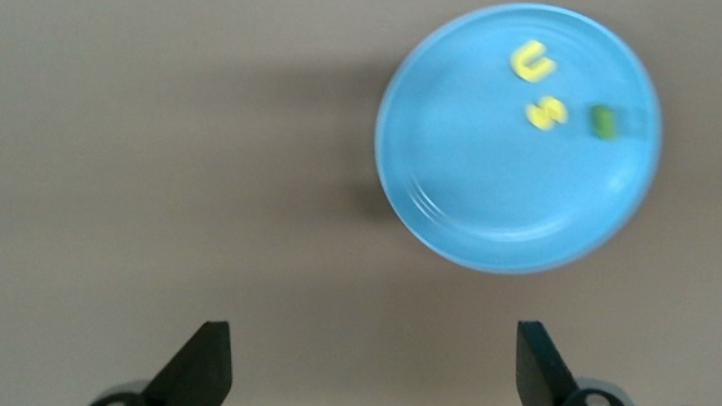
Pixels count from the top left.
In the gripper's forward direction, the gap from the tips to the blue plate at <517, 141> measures 195 millimetres.
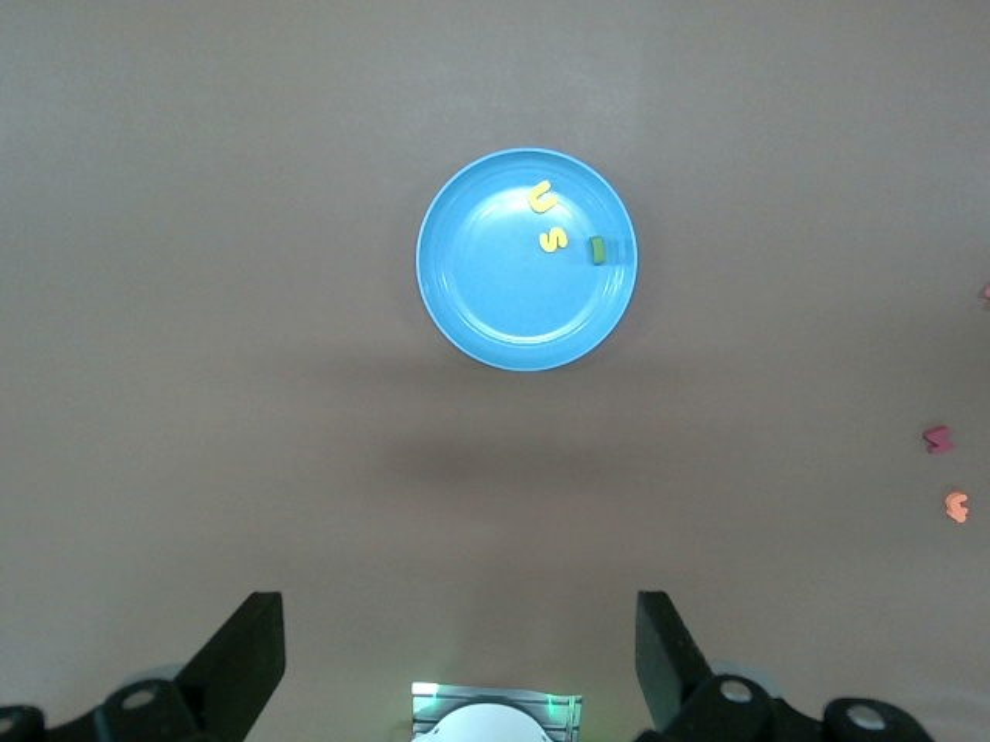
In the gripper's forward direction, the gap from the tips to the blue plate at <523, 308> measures 406 millimetres.
